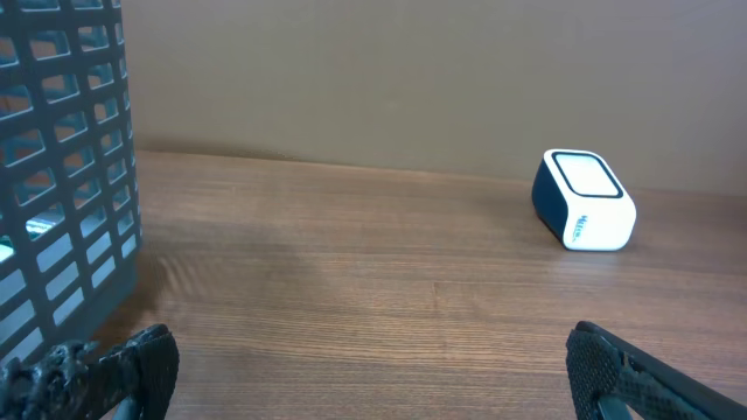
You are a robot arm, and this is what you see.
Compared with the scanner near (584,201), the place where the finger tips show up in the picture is lower.
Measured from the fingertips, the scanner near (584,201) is 0.43 m away.
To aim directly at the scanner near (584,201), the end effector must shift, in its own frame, down.
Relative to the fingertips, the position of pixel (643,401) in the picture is lower.
